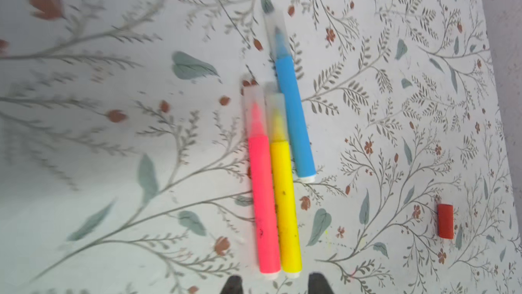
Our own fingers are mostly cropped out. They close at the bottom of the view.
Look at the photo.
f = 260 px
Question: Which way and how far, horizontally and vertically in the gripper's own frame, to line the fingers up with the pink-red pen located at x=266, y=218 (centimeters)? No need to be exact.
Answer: Left: 1 cm, then down: 5 cm

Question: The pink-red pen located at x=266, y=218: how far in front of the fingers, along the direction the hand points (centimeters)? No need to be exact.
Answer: ~8 cm

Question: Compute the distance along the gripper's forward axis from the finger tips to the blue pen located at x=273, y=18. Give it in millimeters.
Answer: ~170 mm

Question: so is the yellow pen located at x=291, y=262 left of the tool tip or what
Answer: Nope

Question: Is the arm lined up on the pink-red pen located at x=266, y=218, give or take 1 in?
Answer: Nope

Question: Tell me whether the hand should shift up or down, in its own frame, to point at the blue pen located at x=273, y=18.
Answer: Up

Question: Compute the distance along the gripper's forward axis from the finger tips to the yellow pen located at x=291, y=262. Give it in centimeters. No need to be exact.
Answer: ~8 cm

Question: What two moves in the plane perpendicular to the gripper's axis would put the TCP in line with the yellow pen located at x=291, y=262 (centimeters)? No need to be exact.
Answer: Right: 1 cm, then down: 8 cm

